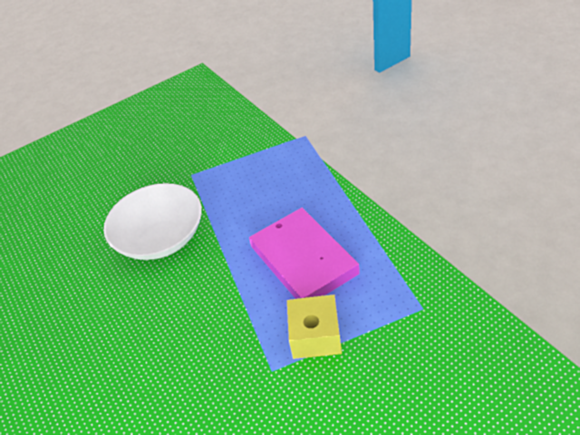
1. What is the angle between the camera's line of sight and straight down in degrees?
44
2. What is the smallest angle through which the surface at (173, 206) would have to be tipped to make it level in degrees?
43
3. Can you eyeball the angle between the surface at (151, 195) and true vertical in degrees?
29
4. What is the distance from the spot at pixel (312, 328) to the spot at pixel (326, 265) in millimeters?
112
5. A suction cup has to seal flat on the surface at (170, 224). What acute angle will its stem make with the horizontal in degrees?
88
